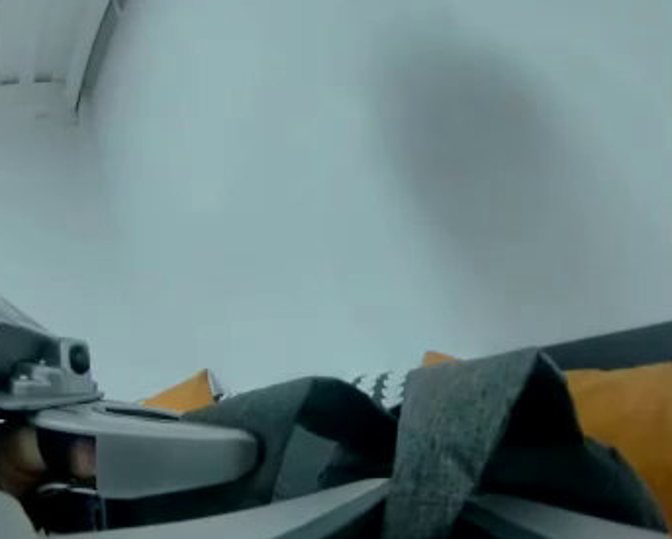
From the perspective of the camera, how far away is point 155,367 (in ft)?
4.928

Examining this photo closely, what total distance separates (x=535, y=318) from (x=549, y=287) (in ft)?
0.166

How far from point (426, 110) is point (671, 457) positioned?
1.668ft

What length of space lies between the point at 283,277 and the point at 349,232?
21.7 centimetres

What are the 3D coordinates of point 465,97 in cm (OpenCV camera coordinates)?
(17.0, -25.7, 38.6)

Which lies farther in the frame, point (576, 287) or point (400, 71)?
point (400, 71)

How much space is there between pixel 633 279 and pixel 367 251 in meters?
0.417

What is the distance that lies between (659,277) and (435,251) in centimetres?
32.1

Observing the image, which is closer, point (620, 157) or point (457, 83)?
point (620, 157)

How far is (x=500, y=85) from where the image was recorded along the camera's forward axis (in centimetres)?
35.1

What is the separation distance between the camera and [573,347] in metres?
0.302

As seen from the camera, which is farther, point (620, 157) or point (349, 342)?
point (349, 342)

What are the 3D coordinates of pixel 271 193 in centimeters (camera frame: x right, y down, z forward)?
(-14.3, -16.8, 67.4)

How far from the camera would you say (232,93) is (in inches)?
28.65

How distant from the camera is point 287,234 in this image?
65.9cm

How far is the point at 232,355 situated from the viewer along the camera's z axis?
919 millimetres

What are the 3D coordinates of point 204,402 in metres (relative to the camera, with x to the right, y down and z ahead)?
(-0.479, 0.440, 0.969)

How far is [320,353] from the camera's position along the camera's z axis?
652 millimetres

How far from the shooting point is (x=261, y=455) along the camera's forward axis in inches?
5.04

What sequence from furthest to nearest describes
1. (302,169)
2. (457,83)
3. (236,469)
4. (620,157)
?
(302,169) → (457,83) → (620,157) → (236,469)

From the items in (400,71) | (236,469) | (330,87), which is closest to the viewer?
(236,469)

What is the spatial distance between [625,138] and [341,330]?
0.568 meters

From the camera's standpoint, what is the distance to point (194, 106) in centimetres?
85.0
